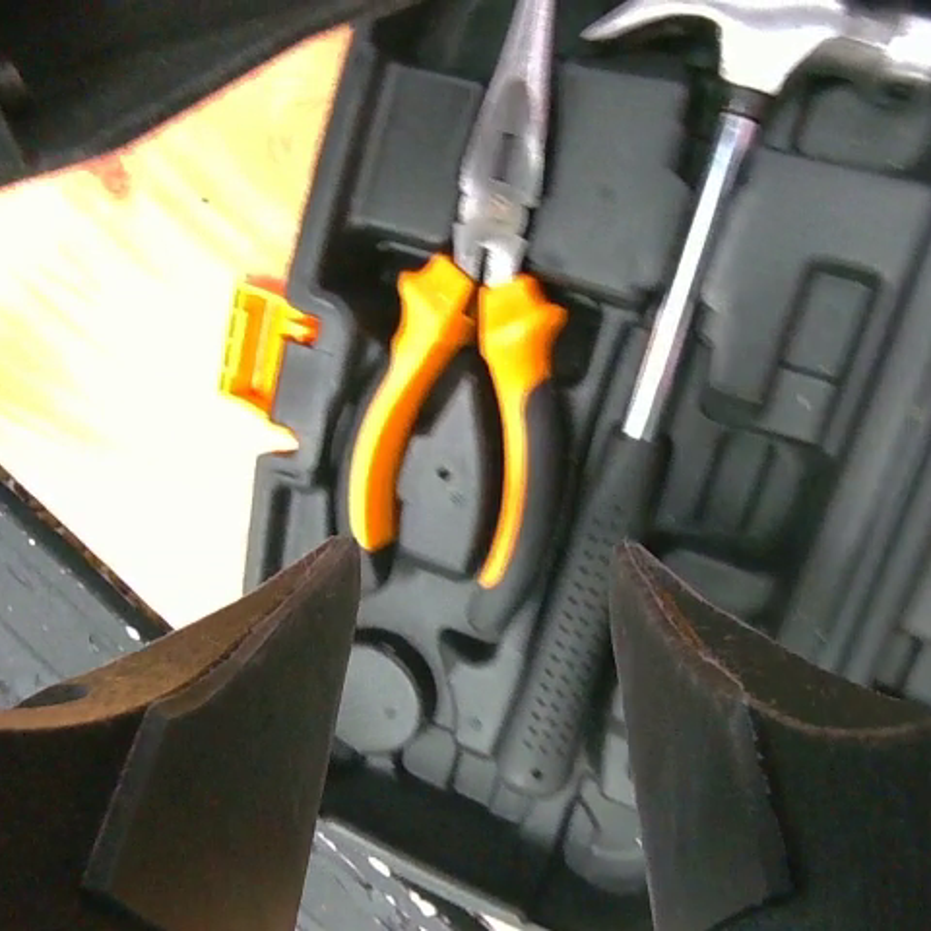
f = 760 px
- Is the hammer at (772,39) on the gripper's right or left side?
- Right!
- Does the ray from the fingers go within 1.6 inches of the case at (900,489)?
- no
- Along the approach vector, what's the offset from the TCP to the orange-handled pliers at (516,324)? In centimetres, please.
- The orange-handled pliers at (516,324): 5.8 centimetres.
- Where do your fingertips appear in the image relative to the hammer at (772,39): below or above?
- In the image, the fingertips are below the hammer at (772,39).
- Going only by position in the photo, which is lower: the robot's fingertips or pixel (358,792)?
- In the photo, pixel (358,792) appears lower than the robot's fingertips.
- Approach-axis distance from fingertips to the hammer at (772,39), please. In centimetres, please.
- Roughly 8.8 centimetres ahead of the tips.
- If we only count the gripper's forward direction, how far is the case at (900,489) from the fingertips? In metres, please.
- I'd say 0.019 metres.
